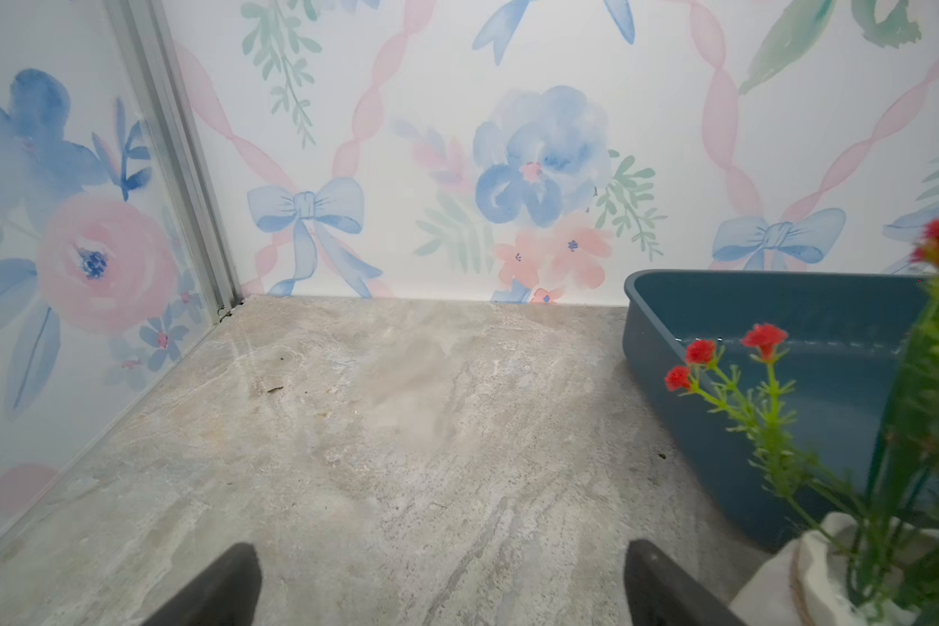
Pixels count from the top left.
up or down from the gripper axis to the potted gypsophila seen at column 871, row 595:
Down.
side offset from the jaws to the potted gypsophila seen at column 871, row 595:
15.0 cm right.
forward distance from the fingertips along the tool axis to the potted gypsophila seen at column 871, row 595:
1.8 cm.
